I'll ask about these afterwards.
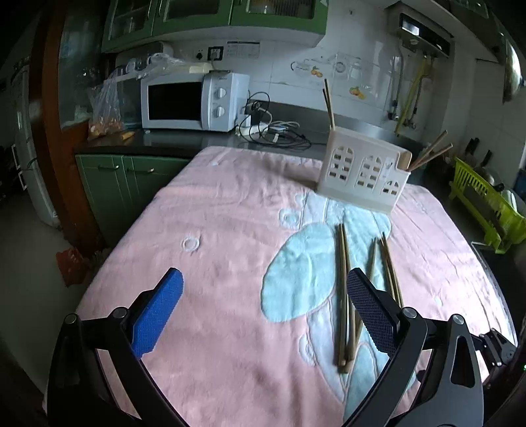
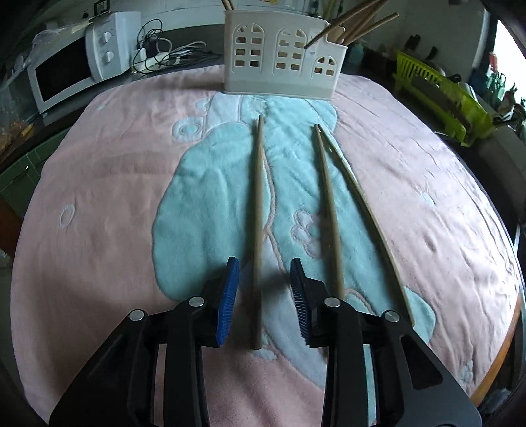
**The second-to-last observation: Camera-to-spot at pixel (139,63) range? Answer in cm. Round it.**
69

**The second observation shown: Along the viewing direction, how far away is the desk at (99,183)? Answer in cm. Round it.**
15

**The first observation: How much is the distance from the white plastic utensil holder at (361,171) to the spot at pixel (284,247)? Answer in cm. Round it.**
23

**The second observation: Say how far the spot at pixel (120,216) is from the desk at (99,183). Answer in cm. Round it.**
6

